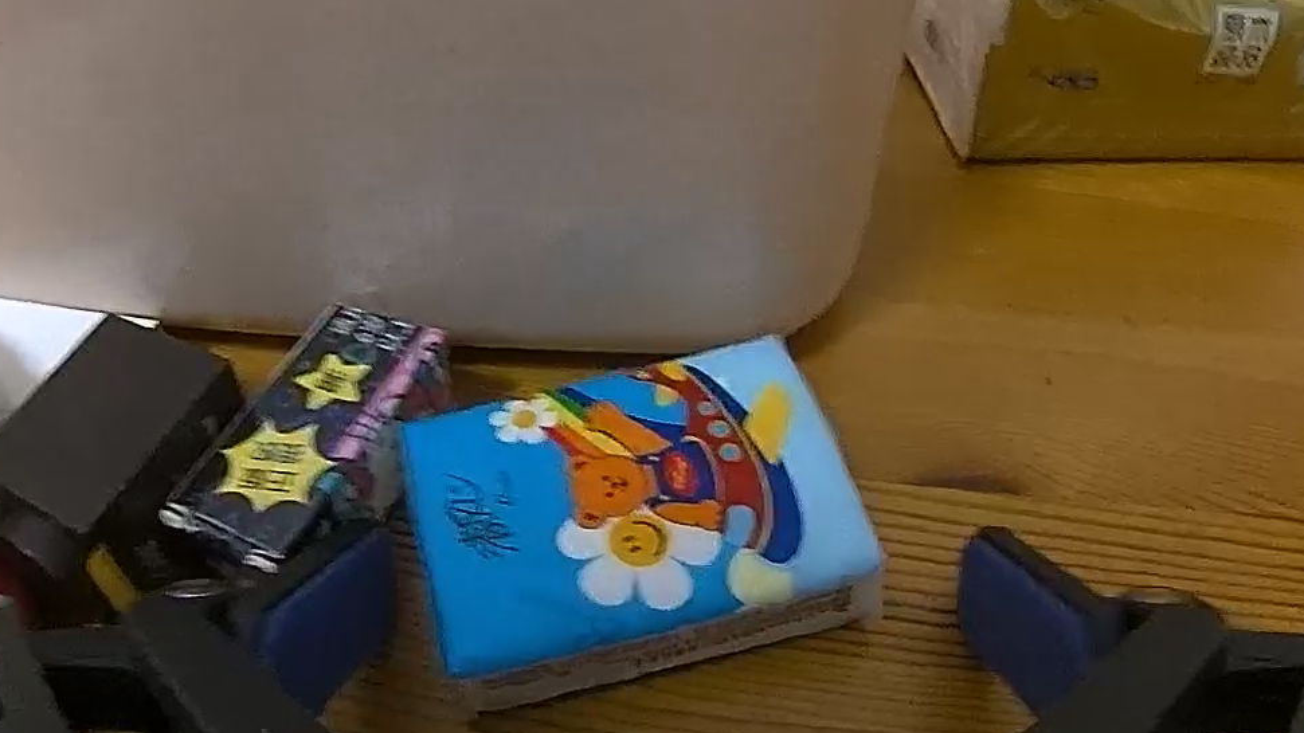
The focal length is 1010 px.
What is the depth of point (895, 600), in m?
0.157
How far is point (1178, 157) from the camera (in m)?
0.250
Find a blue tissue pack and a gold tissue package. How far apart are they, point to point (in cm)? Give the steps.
Blue tissue pack: pixel (619, 525), depth ≈ 14.1 cm
Gold tissue package: pixel (1104, 10), depth ≈ 21.5 cm
Gap in the image plane ≈ 14.8 cm
Depth gap = 21.5 - 14.1 = 7.4 cm
Straight-line distance = √(gap in the image plane² + depth gap²) = √(14.8² + 7.4²) = 16.5 cm
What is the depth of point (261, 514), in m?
0.138
